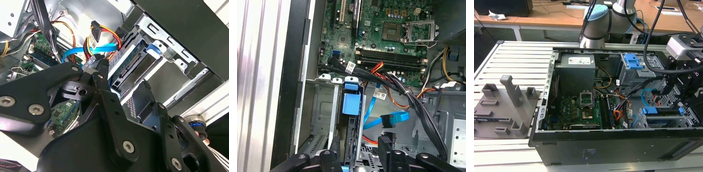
Please compute the straight-line distance between the point at (379,75) and the disk at (351,103). Round it. Answer: 12 cm.
What's the distance to the disk at (351,103) from the camera position? Round it. Answer: 18 cm.
What distance is the point at (335,65) from the camera at? Round it. Answer: 27 cm.
How far apart, point to point, are the point at (334,102) and the point at (321,96)? Round it. Answer: 16 cm.
Could you check if the point at (271,144) is closer to the camera than 70 cm? Answer: Yes.
Say how far the point at (341,79) is from the point at (377,62). Round it. Answer: 15 cm.
